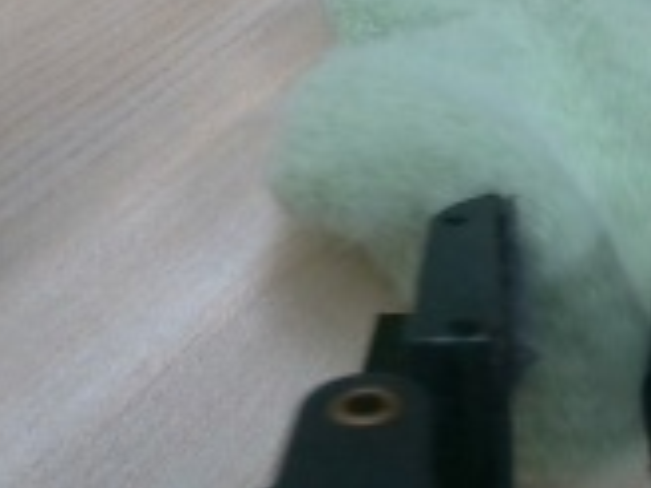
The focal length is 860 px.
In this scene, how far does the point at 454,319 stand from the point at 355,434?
0.043 ft

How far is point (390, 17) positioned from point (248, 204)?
0.120 ft

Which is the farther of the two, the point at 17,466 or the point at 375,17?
the point at 375,17

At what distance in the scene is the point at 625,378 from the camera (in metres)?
0.09

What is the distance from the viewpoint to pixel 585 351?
0.09 m

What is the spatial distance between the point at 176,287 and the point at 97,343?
0.041 ft

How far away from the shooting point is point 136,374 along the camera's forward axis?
12.4cm

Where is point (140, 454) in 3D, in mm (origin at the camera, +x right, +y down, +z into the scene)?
(-23, 27, 119)

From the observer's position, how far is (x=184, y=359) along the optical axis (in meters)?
0.12

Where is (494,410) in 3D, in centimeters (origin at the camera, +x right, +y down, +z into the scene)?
(1.4, 1.4, 7.1)

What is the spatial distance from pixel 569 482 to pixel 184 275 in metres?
0.06

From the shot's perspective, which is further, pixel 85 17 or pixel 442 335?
pixel 85 17

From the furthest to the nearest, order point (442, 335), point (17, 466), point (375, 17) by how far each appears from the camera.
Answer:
point (375, 17), point (17, 466), point (442, 335)

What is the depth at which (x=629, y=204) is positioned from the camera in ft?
0.31

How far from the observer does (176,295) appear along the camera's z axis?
0.13 m

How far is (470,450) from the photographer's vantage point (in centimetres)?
7.2

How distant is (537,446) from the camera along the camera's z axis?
92 millimetres

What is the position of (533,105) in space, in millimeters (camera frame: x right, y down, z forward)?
(24, -16, 99)

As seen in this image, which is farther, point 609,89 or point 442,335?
point 609,89

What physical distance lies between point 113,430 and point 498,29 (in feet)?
0.24

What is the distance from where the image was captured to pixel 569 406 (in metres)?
0.09

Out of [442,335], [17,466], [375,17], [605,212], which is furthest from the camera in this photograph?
[375,17]

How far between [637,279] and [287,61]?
7.8 centimetres
